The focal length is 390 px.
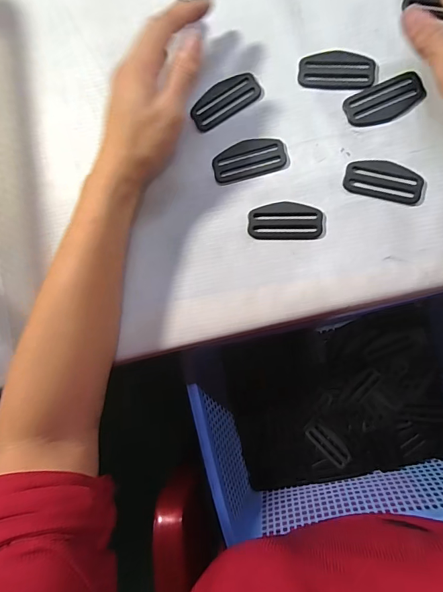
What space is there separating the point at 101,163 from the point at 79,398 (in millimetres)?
173

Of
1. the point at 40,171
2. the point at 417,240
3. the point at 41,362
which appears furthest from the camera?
the point at 40,171

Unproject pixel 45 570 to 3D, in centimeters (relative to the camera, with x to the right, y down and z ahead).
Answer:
(-9.2, 14.5, 20.1)

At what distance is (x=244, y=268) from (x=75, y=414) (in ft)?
0.562

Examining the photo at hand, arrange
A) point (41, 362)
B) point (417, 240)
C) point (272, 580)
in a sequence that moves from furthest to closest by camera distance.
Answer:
point (417, 240)
point (41, 362)
point (272, 580)

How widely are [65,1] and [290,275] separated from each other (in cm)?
31.7

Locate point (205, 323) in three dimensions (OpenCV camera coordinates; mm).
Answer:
(-13, 24, 326)

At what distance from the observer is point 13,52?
37.1 centimetres

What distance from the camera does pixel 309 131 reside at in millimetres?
322

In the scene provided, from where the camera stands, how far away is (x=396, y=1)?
319 millimetres

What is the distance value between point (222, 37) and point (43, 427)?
0.337 m

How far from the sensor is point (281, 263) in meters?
0.319

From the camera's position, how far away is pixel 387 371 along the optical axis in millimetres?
447

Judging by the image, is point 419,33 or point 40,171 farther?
point 40,171

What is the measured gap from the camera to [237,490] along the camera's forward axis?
43.5 centimetres

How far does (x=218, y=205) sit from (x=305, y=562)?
0.856ft

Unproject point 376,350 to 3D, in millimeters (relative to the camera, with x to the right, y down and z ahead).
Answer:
(180, 64, 450)

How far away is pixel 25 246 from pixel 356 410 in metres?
0.390

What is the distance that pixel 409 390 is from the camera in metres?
0.444

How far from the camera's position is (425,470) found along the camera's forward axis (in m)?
0.438

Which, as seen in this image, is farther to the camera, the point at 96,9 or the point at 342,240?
the point at 96,9

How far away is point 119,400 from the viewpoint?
0.712 m

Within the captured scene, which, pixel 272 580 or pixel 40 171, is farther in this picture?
pixel 40 171
